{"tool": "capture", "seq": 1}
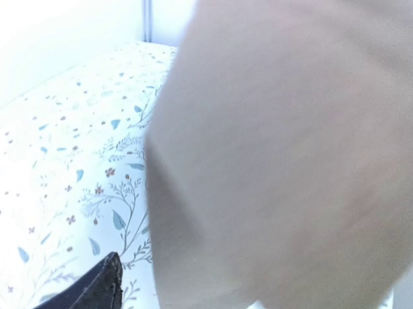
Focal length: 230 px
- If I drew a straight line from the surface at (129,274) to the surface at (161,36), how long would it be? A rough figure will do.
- 34 inches
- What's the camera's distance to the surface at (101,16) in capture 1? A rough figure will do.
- 23 inches
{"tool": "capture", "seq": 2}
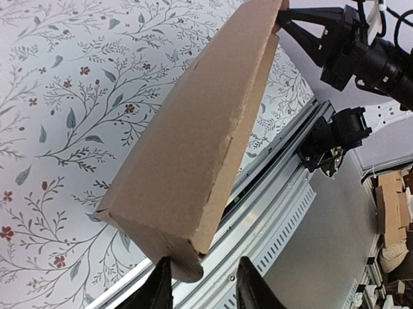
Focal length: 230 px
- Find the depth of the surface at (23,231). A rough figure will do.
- 8 inches
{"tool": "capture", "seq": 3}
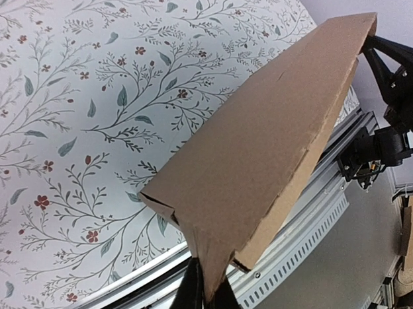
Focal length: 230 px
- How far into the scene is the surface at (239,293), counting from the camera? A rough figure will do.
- 3 inches
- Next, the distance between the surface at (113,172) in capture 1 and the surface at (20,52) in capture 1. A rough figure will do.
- 18 inches
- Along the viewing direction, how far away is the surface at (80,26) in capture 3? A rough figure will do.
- 11 inches
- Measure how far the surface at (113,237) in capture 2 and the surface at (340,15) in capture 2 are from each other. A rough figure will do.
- 14 inches
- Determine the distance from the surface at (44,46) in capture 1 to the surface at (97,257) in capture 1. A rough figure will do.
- 23 inches
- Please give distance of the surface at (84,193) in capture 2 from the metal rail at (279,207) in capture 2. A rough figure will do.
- 13 inches
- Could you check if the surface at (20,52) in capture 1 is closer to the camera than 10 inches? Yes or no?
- no
